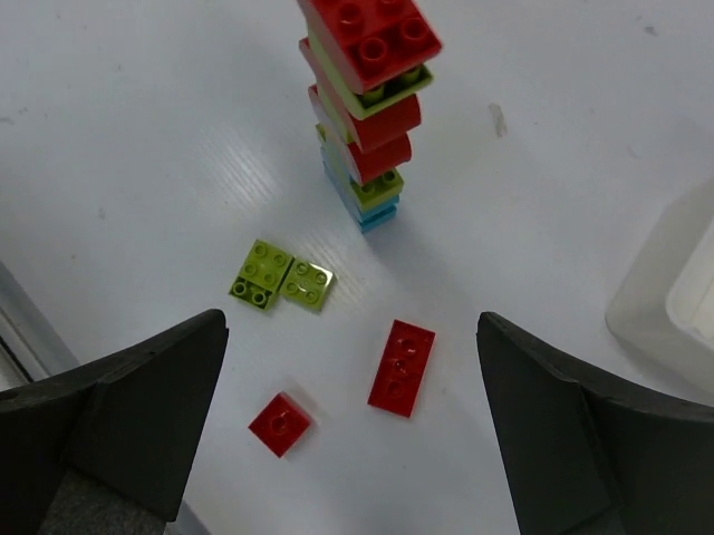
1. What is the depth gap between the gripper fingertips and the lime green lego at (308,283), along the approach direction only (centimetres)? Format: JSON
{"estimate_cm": 11.8}
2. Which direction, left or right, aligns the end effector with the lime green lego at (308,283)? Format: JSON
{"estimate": "left"}
